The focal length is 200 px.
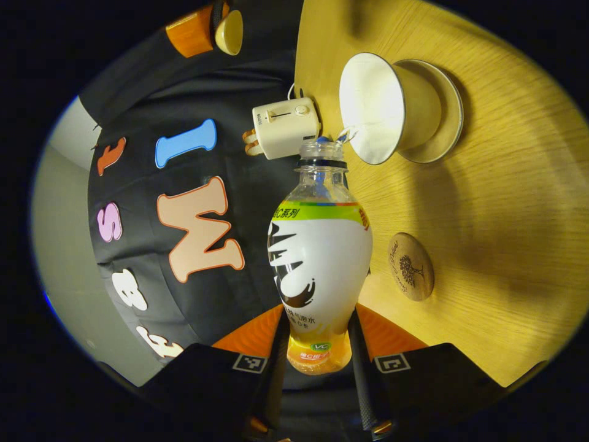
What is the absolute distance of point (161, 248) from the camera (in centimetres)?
65.3

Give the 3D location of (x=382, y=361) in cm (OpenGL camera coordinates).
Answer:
(3.6, -7.0, -5.8)

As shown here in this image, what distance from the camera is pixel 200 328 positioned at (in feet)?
2.202

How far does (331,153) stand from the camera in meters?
0.097

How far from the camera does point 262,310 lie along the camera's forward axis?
68.2 centimetres

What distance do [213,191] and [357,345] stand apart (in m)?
0.668

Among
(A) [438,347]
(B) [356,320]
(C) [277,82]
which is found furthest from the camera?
(C) [277,82]

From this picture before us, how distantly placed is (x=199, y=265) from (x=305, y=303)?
0.691m

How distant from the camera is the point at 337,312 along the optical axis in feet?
0.318

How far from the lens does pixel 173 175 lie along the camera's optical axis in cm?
62.0

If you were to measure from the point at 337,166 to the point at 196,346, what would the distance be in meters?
0.129

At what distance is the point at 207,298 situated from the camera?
0.673m

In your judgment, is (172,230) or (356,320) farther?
(172,230)

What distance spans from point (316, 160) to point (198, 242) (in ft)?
2.232

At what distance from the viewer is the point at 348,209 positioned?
90 mm

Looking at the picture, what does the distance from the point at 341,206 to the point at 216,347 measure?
0.102m

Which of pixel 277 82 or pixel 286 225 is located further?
pixel 277 82

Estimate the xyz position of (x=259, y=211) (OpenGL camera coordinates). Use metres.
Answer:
(-0.121, 0.037, -0.662)

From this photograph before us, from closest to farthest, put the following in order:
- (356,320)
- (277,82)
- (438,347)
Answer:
(438,347) < (356,320) < (277,82)

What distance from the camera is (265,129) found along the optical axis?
41.8 cm

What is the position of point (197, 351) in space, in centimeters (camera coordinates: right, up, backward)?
(-5.0, -7.0, -6.6)

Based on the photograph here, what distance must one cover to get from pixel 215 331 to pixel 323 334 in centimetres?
82.0

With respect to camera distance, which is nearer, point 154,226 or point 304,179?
point 304,179
